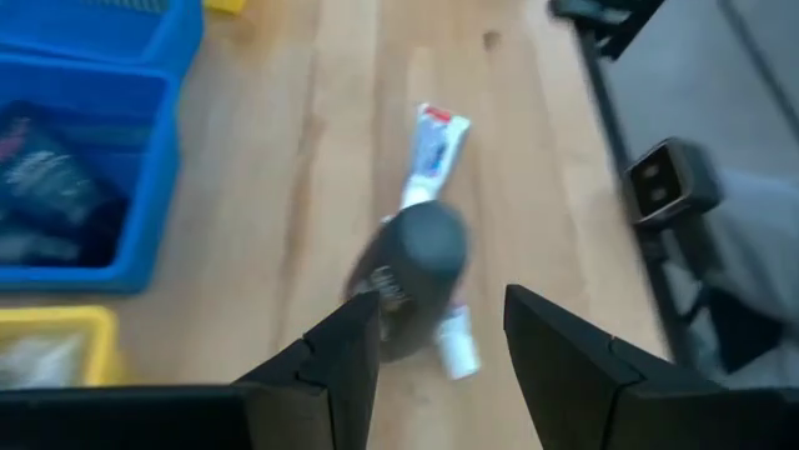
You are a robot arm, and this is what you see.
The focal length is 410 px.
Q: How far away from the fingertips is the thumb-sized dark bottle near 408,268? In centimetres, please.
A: 2.3 cm
